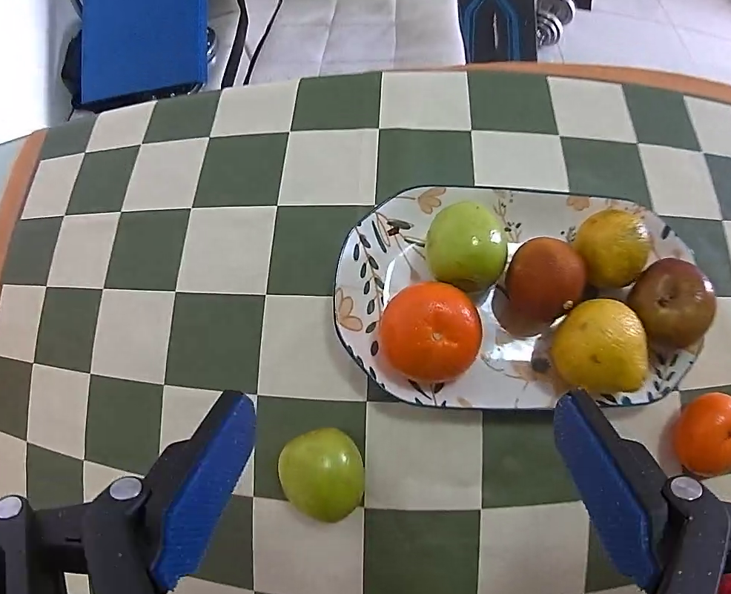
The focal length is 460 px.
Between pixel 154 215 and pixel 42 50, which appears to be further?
pixel 42 50

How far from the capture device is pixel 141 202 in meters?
0.375

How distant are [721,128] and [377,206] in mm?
375

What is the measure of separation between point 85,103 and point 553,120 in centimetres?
89.7

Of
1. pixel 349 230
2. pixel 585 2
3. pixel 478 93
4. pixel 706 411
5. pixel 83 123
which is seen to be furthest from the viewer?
pixel 585 2

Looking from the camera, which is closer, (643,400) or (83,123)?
(643,400)

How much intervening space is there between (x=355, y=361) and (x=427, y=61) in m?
0.674

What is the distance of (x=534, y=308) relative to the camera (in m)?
0.272

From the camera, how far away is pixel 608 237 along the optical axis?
0.860 ft

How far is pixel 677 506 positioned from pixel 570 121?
14.70 inches

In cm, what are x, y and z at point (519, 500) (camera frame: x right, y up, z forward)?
(10.2, -14.1, 27.6)

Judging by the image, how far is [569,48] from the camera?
49.86 inches

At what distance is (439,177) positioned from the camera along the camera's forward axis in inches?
13.82

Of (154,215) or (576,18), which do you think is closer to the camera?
(154,215)

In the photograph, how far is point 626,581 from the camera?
0.805ft

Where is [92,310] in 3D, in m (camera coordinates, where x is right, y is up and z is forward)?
(-0.241, -0.015, 0.349)

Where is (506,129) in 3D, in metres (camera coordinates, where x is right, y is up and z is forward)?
(0.120, 0.144, 0.359)

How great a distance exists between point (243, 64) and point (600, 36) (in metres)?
1.264

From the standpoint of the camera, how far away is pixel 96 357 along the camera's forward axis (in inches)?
13.25

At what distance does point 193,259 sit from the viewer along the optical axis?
35.2 cm

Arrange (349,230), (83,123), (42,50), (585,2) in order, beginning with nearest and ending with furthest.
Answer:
(349,230), (83,123), (42,50), (585,2)

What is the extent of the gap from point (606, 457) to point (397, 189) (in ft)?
0.963

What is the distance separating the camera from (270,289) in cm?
33.8
